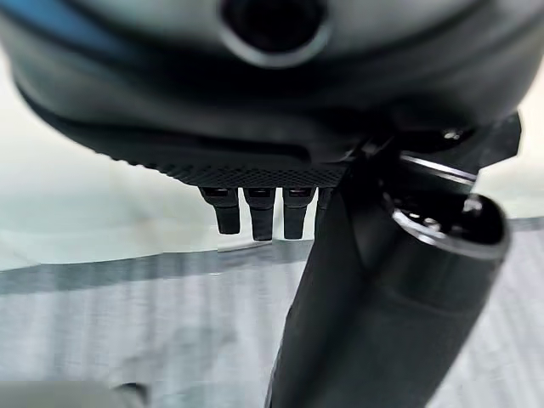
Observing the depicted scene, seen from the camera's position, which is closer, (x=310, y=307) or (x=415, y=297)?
(x=415, y=297)

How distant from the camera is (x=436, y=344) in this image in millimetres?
61

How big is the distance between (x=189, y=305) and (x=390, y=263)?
70.7cm

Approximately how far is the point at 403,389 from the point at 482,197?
5.4 centimetres

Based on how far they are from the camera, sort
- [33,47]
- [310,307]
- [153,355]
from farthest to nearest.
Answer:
[153,355] > [310,307] > [33,47]

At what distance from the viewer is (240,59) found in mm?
45

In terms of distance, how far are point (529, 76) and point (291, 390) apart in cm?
11.0

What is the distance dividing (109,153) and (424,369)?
0.098m

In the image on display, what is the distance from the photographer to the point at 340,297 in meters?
0.064

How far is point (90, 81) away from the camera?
0.162 ft

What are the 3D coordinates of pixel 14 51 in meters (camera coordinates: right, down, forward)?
(-0.055, -0.033, 0.051)

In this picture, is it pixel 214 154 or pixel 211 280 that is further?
pixel 211 280

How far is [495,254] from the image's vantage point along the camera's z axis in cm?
5.5

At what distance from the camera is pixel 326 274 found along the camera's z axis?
0.219ft

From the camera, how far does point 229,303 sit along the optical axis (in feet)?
2.241

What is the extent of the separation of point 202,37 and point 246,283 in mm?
707

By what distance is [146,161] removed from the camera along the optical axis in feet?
0.227

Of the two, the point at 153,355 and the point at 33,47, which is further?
the point at 153,355

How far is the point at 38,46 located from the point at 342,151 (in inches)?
2.48

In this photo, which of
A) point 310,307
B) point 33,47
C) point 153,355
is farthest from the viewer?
point 153,355

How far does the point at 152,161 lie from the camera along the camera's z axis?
68mm

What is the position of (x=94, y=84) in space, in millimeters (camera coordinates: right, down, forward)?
(-37, -25, 50)

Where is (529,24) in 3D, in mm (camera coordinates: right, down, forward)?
(48, -37, 49)
